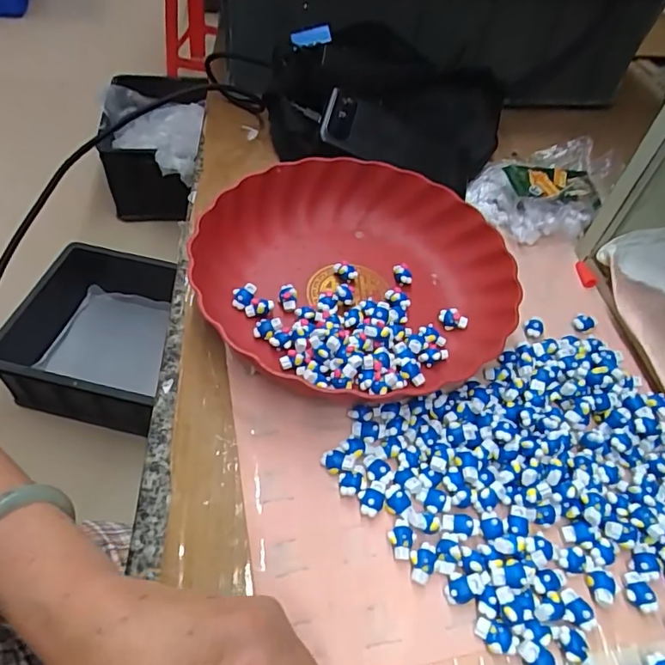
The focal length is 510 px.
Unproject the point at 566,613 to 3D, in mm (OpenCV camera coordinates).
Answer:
(130, 157, 283)

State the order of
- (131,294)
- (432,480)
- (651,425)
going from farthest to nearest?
1. (131,294)
2. (651,425)
3. (432,480)

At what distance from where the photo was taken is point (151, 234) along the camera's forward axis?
161.5 centimetres

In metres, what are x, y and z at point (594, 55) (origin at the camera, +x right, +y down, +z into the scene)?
(0.315, -0.333, 0.611)

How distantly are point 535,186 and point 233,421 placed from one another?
1.194 feet

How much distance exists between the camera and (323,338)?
36.2 cm

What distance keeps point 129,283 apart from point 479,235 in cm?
110.8

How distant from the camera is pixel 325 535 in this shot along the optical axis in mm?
301

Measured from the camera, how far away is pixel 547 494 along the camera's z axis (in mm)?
318

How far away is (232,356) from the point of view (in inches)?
14.71

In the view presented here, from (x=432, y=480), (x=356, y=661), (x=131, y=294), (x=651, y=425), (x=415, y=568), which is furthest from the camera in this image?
(x=131, y=294)

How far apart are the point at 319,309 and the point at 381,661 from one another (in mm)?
236

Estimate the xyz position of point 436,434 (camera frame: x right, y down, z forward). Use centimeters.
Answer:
(6.9, 6.7, 33.6)

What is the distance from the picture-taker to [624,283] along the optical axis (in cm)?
43.0

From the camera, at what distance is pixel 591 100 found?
0.693m

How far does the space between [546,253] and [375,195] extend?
0.590 feet

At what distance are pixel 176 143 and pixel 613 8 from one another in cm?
118.3

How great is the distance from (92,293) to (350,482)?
1.224 metres

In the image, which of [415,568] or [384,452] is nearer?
[415,568]

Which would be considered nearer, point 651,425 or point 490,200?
point 651,425

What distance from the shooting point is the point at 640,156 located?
0.408 m

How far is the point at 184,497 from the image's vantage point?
1.019 feet
